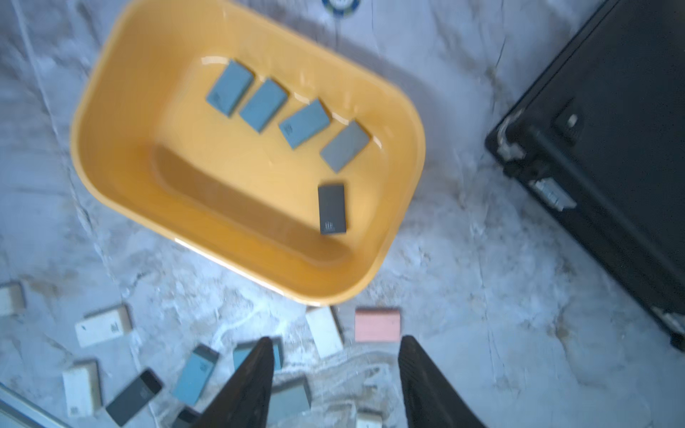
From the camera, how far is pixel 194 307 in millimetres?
241

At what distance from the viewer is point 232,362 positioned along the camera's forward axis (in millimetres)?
242

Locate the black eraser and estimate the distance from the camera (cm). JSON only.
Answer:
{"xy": [332, 209], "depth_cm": 22.8}

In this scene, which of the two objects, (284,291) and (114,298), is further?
(114,298)

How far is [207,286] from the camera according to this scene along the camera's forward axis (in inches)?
9.50

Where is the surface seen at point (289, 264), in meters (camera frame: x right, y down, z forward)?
(-0.043, 0.044, 0.219)

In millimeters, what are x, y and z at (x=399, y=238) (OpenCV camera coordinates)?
(62, 24, 243)

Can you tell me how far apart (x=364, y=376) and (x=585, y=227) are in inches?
9.49

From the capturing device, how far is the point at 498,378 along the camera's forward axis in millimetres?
245

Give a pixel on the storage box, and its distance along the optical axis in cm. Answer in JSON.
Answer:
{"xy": [241, 270], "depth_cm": 17.4}

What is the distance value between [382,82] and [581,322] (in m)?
0.298

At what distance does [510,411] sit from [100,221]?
45.1 centimetres

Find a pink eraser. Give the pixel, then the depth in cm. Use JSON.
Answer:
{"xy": [377, 324], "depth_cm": 23.4}

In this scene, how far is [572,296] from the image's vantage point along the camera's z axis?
0.804 ft

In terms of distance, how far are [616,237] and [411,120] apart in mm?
193

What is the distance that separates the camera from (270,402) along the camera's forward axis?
233mm

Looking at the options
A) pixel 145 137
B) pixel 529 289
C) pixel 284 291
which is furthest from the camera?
pixel 529 289

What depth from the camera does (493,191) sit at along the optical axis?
9.59 inches

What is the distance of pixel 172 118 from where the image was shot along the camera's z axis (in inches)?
9.28

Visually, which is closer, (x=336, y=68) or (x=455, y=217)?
(x=336, y=68)
